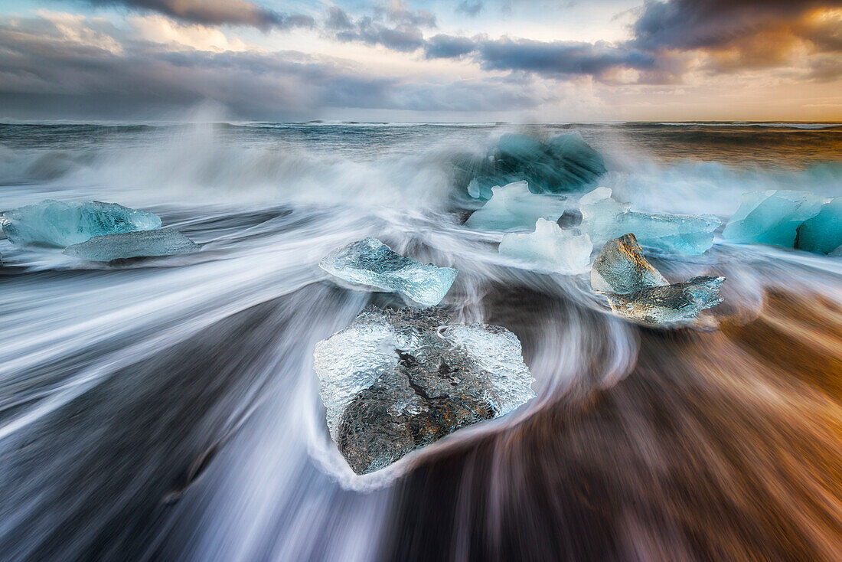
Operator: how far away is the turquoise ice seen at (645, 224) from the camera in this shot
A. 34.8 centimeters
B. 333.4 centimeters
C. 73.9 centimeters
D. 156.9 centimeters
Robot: B.
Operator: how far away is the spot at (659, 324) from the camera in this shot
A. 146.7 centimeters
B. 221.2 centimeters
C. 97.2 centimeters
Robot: B.
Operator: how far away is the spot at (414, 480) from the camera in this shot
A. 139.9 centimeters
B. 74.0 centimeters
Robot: A.
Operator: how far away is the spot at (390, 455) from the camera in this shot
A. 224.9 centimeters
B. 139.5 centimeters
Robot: B.
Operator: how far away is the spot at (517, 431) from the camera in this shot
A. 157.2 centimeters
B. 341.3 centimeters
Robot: A.
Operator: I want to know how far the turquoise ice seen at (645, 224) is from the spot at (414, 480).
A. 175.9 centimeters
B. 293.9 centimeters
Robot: B.
